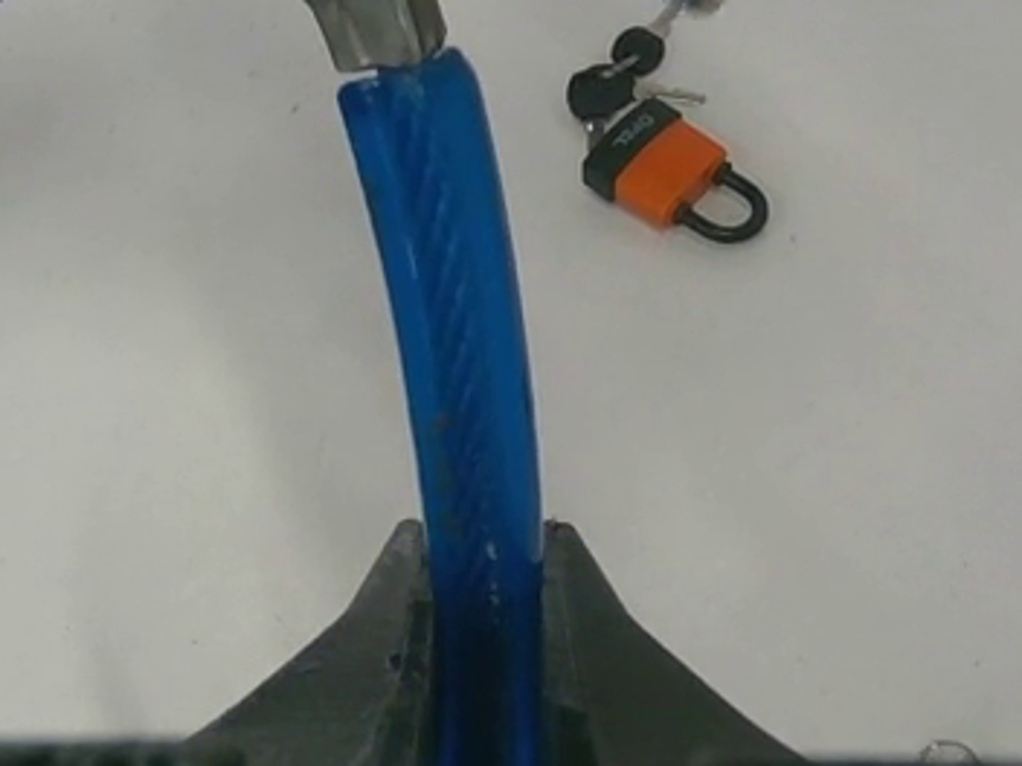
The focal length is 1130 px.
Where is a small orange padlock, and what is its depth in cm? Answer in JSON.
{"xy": [651, 161], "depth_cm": 45.0}
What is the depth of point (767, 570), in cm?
38.4
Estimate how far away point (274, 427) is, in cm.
44.1
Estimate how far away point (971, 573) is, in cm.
37.3
